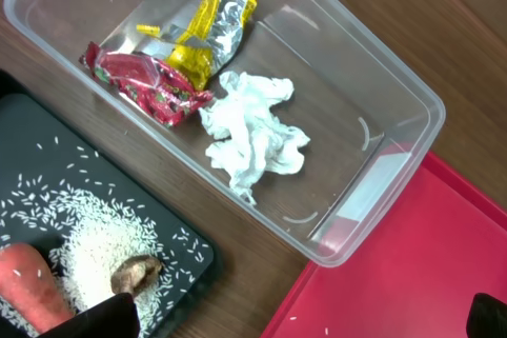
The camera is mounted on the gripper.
(1) how long is the thing, the red wrapper
Solution: It's 113 millimetres long.
(2) Planning a pinch grasp on the red wrapper: how wide is it?
Solution: Around 47 millimetres across.
(3) Estimate how far from the lens the red serving tray is.
Solution: It's 411 millimetres away.
